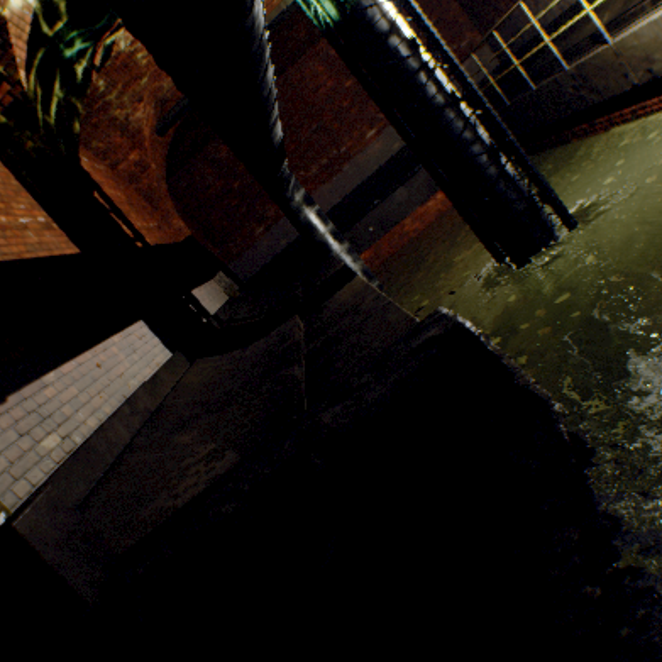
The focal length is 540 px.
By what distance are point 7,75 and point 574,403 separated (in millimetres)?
10542

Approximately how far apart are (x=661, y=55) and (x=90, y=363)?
7.82 meters

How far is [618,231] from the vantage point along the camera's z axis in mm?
11809

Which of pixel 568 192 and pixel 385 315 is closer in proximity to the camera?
pixel 385 315

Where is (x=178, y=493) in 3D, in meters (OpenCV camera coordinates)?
(-0.84, 0.88, 2.82)

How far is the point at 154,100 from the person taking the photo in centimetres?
1040

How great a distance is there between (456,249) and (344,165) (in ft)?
14.0

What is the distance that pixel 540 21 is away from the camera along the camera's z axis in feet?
43.4

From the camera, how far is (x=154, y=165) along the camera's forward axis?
11192 millimetres

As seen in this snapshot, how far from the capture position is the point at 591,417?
10.2m

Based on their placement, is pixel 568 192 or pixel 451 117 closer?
pixel 451 117

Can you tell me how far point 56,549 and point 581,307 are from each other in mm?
6370

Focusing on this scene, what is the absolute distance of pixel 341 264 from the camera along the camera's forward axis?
8.64 meters

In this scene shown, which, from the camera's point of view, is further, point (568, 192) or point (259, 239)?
point (259, 239)

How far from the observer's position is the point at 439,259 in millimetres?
14631

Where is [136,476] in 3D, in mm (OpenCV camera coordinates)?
(-1219, 903, 3201)

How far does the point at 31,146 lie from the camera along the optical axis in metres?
6.07

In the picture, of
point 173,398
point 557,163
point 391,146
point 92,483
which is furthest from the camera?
point 391,146

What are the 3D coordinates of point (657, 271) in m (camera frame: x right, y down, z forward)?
(6.20, -1.12, 11.40)

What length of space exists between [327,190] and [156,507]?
14492 mm

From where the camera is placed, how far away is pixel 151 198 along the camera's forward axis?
11.2m

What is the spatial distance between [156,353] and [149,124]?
6591 mm

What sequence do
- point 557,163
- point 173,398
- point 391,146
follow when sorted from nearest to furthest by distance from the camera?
point 173,398 < point 557,163 < point 391,146
